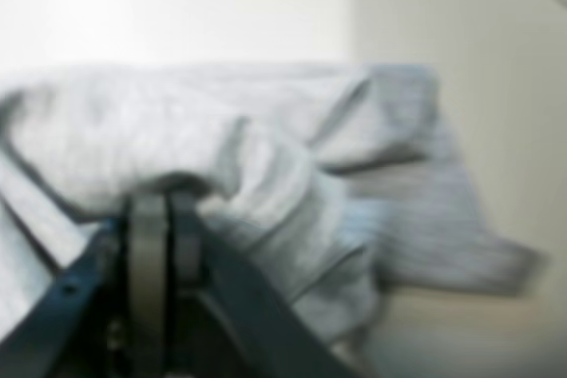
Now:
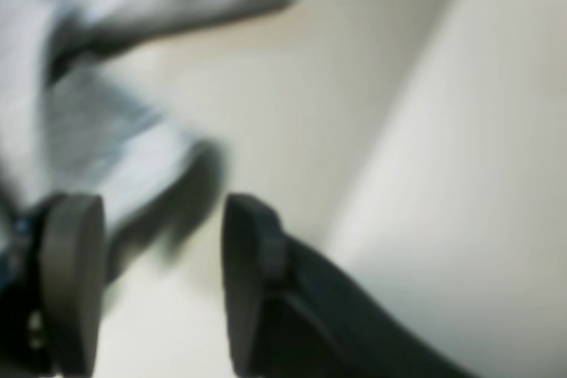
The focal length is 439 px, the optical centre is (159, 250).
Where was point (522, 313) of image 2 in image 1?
out of view
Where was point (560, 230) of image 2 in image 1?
out of view
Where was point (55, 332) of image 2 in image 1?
on the gripper
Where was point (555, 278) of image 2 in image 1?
out of view
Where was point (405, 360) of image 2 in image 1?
on the gripper
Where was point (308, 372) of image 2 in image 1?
on the gripper
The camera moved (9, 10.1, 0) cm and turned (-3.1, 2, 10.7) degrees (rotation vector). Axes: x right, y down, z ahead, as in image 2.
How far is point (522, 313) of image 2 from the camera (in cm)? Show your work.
Match in image 1: out of view, so can't triangulate
Depth ~ 18.6 cm
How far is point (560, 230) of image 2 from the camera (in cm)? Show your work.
Match in image 1: out of view, so can't triangulate
Depth ~ 19.2 cm
